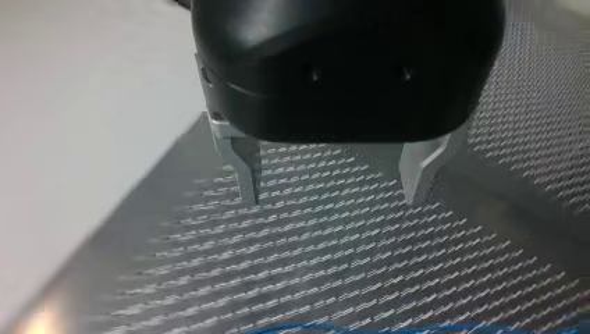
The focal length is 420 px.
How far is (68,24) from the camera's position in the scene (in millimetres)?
525

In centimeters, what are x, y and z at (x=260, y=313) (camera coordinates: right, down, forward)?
(-3.5, 12.1, 38.4)

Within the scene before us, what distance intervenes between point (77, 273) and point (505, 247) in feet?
1.542

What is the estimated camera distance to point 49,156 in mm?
415

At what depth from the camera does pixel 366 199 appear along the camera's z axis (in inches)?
19.70

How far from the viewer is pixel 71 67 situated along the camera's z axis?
0.488 meters

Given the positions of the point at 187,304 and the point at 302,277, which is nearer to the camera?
the point at 187,304

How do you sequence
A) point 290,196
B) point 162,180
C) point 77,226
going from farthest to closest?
point 290,196 > point 162,180 > point 77,226

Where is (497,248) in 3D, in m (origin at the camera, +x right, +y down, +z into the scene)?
(0.240, 0.083, 0.516)

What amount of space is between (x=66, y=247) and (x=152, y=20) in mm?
342

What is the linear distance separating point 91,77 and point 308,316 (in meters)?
0.361

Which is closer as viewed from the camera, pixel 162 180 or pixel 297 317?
pixel 297 317

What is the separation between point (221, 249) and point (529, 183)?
0.453m

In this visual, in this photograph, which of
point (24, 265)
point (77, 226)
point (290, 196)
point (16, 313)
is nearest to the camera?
point (16, 313)

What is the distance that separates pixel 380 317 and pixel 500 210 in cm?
24.8

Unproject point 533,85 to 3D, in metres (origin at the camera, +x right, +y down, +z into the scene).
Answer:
(0.419, -0.170, 0.762)

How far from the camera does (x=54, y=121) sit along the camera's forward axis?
0.439 metres

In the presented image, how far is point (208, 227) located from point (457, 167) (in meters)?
0.351

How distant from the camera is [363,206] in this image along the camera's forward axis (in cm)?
49.3

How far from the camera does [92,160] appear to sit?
0.426 meters

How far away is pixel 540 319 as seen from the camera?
18.67 inches

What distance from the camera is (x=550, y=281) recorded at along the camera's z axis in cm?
51.1

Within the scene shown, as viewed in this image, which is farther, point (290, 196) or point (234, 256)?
point (290, 196)
